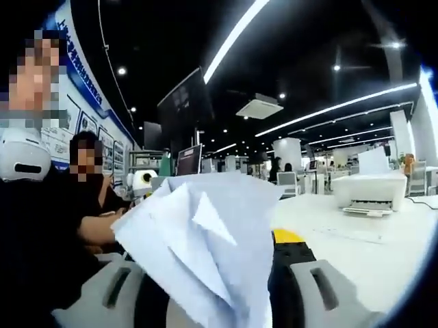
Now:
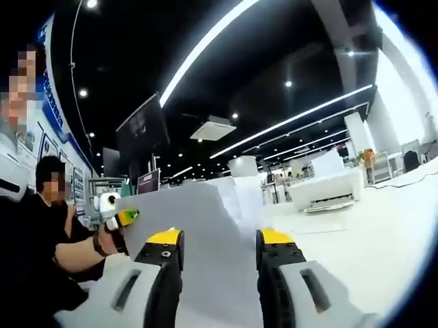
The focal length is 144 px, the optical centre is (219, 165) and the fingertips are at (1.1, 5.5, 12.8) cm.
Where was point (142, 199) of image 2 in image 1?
[175, 182]
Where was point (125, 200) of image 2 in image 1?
[160, 180]
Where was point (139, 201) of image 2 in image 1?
[172, 183]
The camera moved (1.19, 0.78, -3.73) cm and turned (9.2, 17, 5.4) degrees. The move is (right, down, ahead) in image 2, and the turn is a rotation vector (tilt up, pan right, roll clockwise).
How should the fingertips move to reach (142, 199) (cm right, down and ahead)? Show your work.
Same point in image 1: (175, 182)
Lens distortion: too large to triangulate
Estimated depth ≈ 20.8 cm
Right of the camera ≈ -12.7 cm
Down from the camera ≈ 5.6 cm
Offset = (right, down, depth) - fingertips = (-12.7, 5.6, 20.8) - (1.1, 5.5, 12.8) = (-13.8, 0.1, 8.0) cm
Between the fingers? no
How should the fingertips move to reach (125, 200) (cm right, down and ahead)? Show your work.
Same point in image 1: (160, 180)
Lens distortion: too large to triangulate
Estimated depth ≈ 23.6 cm
Right of the camera ≈ -18.6 cm
Down from the camera ≈ 6.9 cm
Offset = (right, down, depth) - fingertips = (-18.6, 6.9, 23.6) - (1.1, 5.5, 12.8) = (-19.7, 1.4, 10.8) cm
Between the fingers? no
